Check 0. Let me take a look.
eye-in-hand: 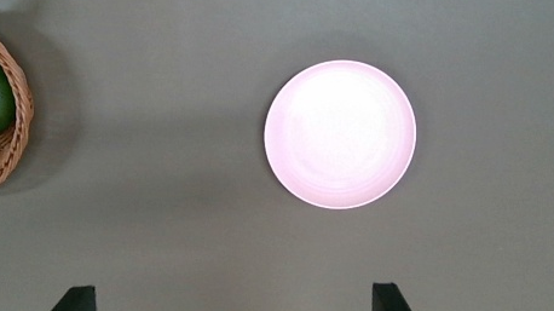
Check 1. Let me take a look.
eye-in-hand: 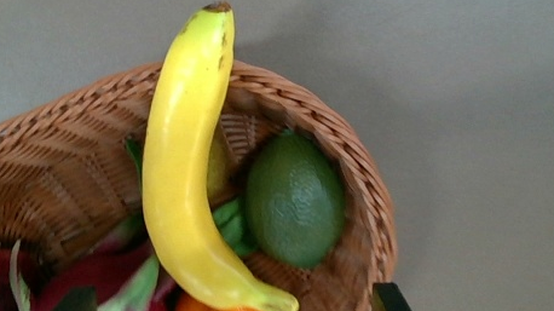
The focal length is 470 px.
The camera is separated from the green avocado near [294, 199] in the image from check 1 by 0.28m.
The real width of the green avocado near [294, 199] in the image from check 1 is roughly 0.07m.
